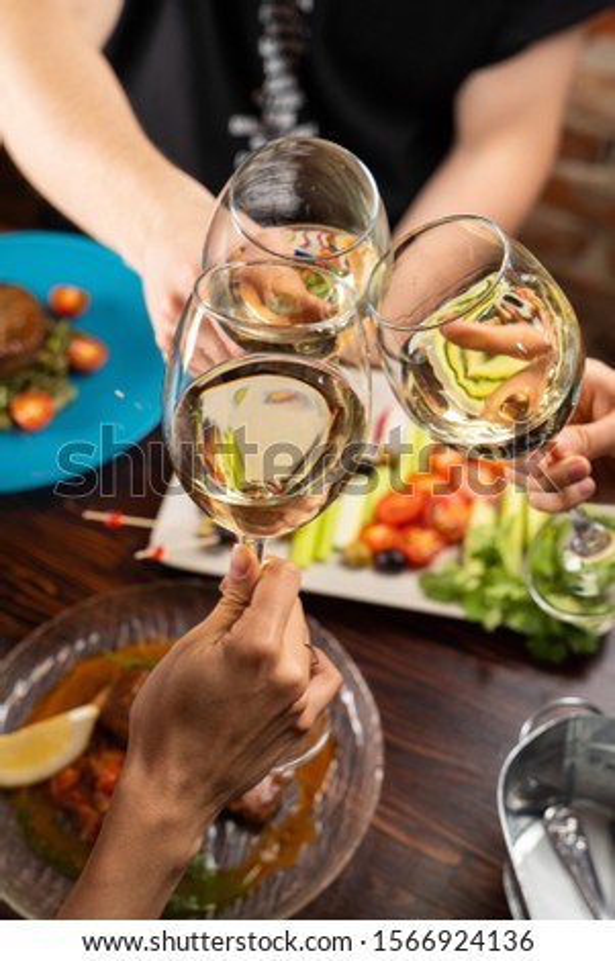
### how long the wine glass near (x=266, y=401) is? Measure in cm.
Approx. 20.0 cm.

### What depth does the camera see the wine glass near (x=266, y=401) at? Measure in cm.
Approx. 63.0 cm.

### What's the wine glass near (x=266, y=401)'s width? Measure in cm.
Approx. 8.1 cm.

